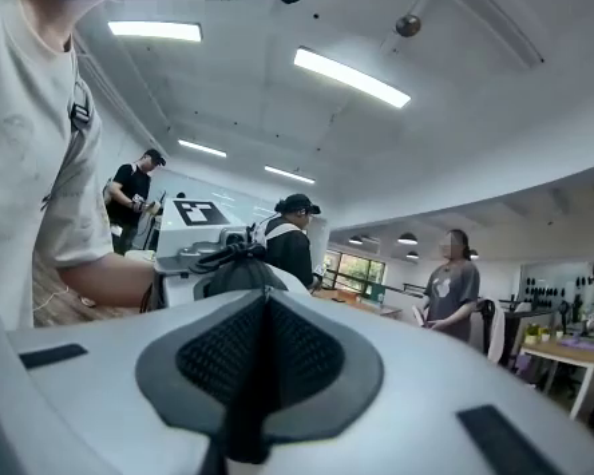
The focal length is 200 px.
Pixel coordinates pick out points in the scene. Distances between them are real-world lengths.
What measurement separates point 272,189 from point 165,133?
11.852 ft

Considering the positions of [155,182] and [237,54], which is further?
[155,182]

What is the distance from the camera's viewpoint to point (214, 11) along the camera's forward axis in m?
1.353

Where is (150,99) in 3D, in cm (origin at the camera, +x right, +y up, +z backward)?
(-341.7, 310.5, -323.3)

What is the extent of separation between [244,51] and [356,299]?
382.0cm

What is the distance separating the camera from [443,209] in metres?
2.456

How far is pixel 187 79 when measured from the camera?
106.00 inches

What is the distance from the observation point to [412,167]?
10.089 feet

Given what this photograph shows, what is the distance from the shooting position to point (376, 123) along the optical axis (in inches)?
122.37

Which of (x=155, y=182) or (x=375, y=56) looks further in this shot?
(x=155, y=182)

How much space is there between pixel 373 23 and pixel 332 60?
0.882m

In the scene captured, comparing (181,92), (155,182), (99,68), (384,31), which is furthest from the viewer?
(155,182)

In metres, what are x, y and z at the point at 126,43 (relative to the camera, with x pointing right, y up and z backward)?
(-2.891, 3.191, -1.665)

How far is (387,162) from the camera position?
3.772m

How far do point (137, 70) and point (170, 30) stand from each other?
2721 mm

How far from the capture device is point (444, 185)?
7.970ft

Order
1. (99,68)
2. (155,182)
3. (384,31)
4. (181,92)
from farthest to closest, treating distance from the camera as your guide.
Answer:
1. (155,182)
2. (181,92)
3. (99,68)
4. (384,31)

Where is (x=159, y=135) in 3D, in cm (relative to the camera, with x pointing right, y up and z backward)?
(-383.8, 272.5, -436.1)

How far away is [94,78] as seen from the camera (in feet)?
5.812

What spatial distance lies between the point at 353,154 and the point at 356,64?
7.950ft

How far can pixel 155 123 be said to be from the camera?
4005mm

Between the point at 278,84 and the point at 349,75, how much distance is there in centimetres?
173.5

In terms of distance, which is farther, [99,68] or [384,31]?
[99,68]
